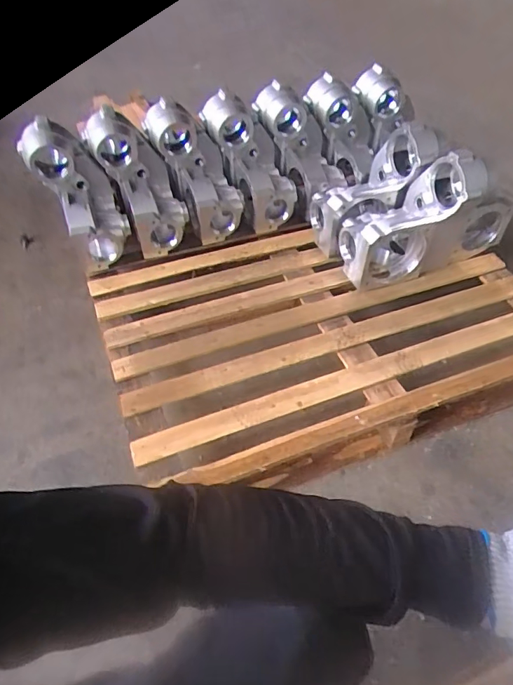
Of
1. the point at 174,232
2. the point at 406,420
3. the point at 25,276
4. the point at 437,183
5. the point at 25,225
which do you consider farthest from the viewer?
the point at 25,225

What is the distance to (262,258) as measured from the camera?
4.475 ft

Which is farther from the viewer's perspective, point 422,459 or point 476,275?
point 476,275

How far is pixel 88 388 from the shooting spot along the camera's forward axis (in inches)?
47.73

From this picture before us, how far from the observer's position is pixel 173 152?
1321mm

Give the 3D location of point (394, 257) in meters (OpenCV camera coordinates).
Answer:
(0.375, -0.231, 1.283)

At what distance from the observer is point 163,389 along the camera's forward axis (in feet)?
3.538

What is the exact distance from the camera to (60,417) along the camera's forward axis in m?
1.168

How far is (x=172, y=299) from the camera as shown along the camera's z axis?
1259 mm

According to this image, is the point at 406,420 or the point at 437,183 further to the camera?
the point at 437,183

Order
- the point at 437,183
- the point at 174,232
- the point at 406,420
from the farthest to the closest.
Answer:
the point at 174,232 > the point at 437,183 > the point at 406,420

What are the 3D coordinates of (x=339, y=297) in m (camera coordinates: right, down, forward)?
(0.222, -0.119, 1.265)

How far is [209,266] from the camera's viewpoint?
1.334 m

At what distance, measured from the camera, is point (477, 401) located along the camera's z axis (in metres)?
1.169

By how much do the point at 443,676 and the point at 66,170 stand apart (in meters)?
1.340

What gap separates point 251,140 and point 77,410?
0.887 metres

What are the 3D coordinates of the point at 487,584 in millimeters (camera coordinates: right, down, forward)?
(157, 165, 323)

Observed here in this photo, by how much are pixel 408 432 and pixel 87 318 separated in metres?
0.905

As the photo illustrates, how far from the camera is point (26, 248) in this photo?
1.567m

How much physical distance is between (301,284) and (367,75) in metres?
0.666

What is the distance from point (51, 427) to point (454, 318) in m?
1.041

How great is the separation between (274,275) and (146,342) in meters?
0.409

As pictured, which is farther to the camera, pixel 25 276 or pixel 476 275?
pixel 25 276
